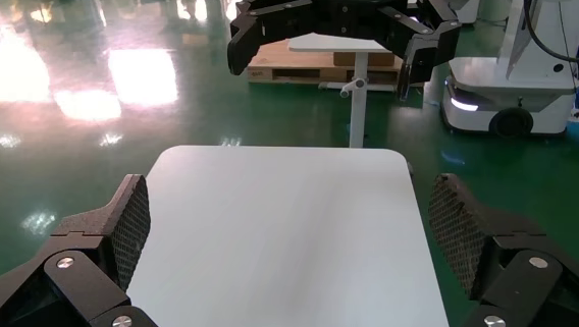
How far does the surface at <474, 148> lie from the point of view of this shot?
Roughly 2.098 metres.
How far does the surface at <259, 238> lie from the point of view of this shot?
Roughly 0.781 metres.
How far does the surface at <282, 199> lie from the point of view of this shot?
Roughly 0.880 metres.
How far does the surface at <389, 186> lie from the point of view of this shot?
Roughly 0.938 metres.
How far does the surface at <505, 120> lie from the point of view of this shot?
Roughly 2.140 metres.
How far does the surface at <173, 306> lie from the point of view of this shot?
Roughly 0.649 metres.
